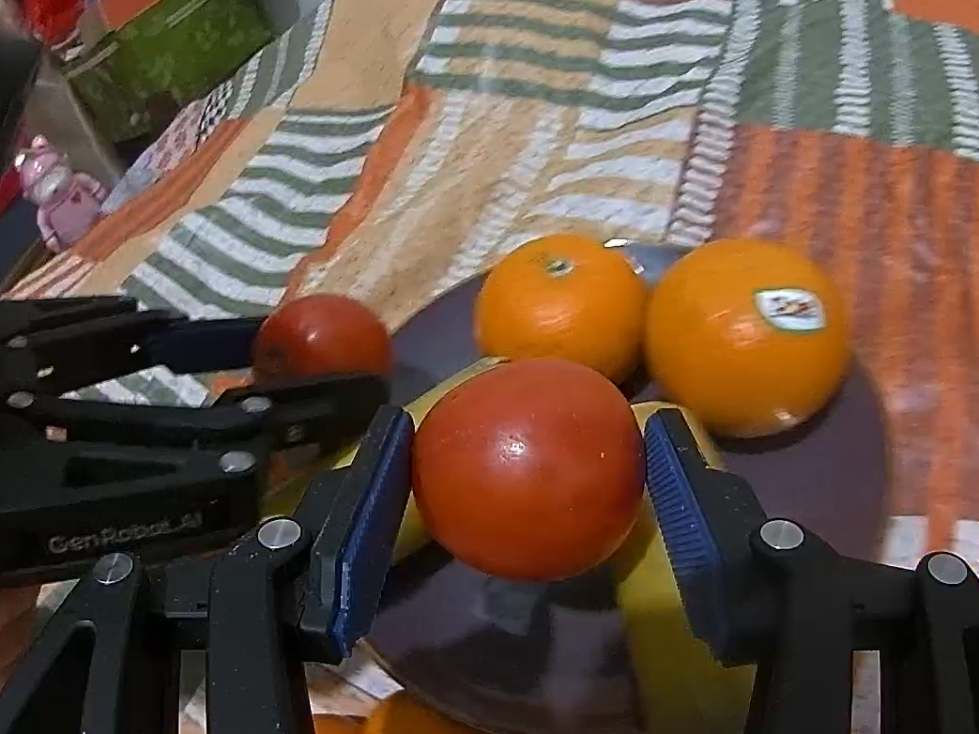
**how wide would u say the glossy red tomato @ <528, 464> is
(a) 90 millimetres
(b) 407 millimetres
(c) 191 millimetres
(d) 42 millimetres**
d

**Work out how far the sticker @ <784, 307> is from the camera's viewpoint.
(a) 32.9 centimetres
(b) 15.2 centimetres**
b

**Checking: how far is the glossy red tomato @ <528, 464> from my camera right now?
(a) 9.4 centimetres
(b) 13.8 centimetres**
a

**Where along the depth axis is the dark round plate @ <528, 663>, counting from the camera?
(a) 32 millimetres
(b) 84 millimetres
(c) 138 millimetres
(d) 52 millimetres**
c

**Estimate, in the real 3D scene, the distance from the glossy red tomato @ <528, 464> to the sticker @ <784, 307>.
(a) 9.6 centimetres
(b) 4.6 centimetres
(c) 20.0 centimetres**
a

